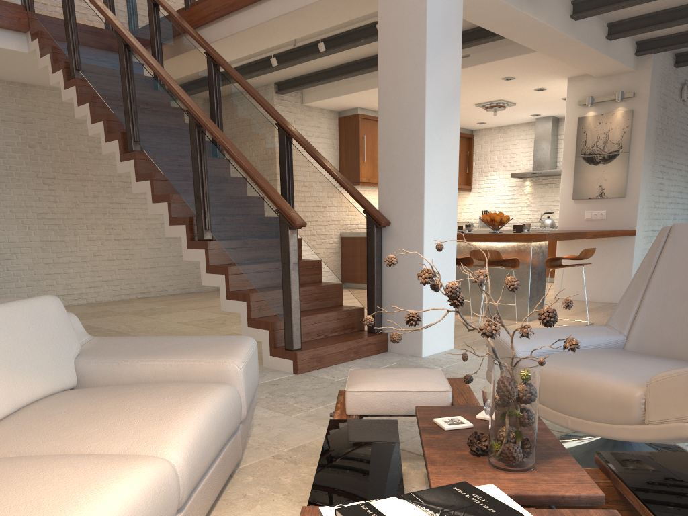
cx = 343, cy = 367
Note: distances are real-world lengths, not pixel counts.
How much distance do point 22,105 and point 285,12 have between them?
4245mm

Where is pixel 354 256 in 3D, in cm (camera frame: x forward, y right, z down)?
(482, 9, -91)

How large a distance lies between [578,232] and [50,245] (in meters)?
6.70

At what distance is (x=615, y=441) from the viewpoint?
2536mm

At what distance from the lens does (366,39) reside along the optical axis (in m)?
6.09

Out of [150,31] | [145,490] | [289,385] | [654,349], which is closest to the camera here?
[145,490]

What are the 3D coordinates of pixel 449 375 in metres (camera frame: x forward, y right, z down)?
(4.02, 0.73, 0.06)

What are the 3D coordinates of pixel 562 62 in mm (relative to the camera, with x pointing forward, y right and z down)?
(6468, 2408, -3369)

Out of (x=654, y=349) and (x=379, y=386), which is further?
(x=654, y=349)

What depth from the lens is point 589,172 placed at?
7.45 m

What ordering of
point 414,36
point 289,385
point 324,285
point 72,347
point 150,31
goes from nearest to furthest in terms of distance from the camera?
point 72,347
point 289,385
point 414,36
point 324,285
point 150,31

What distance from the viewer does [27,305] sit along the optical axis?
224cm

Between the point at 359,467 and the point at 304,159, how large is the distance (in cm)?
390

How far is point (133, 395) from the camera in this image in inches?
81.5

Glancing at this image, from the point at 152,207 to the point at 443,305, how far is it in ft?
8.60

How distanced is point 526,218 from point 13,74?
27.6 feet

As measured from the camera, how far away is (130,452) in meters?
1.67

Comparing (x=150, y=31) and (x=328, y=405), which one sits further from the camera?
(x=150, y=31)

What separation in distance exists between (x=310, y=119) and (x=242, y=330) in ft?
18.7

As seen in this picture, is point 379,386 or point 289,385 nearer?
point 379,386

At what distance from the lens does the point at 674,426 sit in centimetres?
200

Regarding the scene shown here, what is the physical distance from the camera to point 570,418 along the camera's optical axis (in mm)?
2377

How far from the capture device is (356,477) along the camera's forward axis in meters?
1.65
